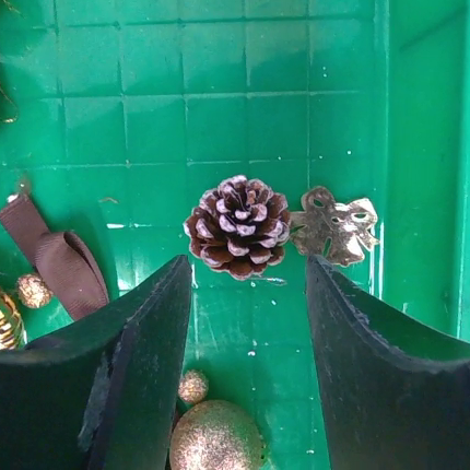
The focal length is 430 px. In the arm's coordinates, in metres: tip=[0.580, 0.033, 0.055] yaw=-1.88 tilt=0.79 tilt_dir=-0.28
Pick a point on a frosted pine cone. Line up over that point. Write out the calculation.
Frosted pine cone: at (237, 230)
Going straight down, the gripper lands at: (245, 263)
Offset right in the picture ~ -0.003 m
Offset up in the picture ~ 0.013 m
Picture right, in the arm's axes = (cos(yaw), sin(yaw)) = (cos(-1.88), sin(-1.88)) = (-0.304, -0.953)
Picture up, in the arm's axes = (-sin(yaw), cos(yaw)) = (0.953, -0.304)
Move = offset right * picture right + offset up * picture up = -0.003 * (-0.304, -0.953) + 0.013 * (0.953, -0.304) = (0.013, -0.001) m
New position = tip + move = (0.580, 0.033) + (0.013, -0.001) = (0.593, 0.032) m
Length of the move = sqrt(0.013**2 + (-0.001)**2) = 0.013 m
Lined up already (within 0.02 m)? 0.013 < 0.02, so yes
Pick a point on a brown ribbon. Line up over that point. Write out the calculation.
Brown ribbon: at (62, 259)
Going straight down, the gripper lands at: (245, 263)
Offset right in the picture ~ -0.075 m
Offset up in the picture ~ -0.001 m
Picture right, in the arm's axes = (cos(yaw), sin(yaw)) = (cos(-1.88), sin(-1.88)) = (-0.304, -0.953)
Picture up, in the arm's axes = (-sin(yaw), cos(yaw)) = (0.953, -0.304)
Move = offset right * picture right + offset up * picture up = -0.075 * (-0.304, -0.953) + (-0.001) * (0.953, -0.304) = (0.022, 0.072) m
New position = tip + move = (0.580, 0.033) + (0.022, 0.072) = (0.602, 0.105) m
Length of the move = sqrt(0.022**2 + 0.072**2) = 0.075 m
Lined up already (within 0.02 m)? 0.075 >= 0.02, so no
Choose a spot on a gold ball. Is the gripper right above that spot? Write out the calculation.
Gold ball: at (194, 387)
Going straight down, the gripper lands at: (245, 263)
Offset right in the picture ~ -0.025 m
Offset up in the picture ~ -0.060 m
Picture right, in the arm's axes = (cos(yaw), sin(yaw)) = (cos(-1.88), sin(-1.88)) = (-0.304, -0.953)
Picture up, in the arm's axes = (-sin(yaw), cos(yaw)) = (0.953, -0.304)
Move = offset right * picture right + offset up * picture up = -0.025 * (-0.304, -0.953) + (-0.060) * (0.953, -0.304) = (-0.050, 0.042) m
New position = tip + move = (0.580, 0.033) + (-0.050, 0.042) = (0.530, 0.075) m
Length of the move = sqrt((-0.050)**2 + 0.042**2) = 0.065 m
Lined up (within 0.02 m)? 0.065 >= 0.02, so no
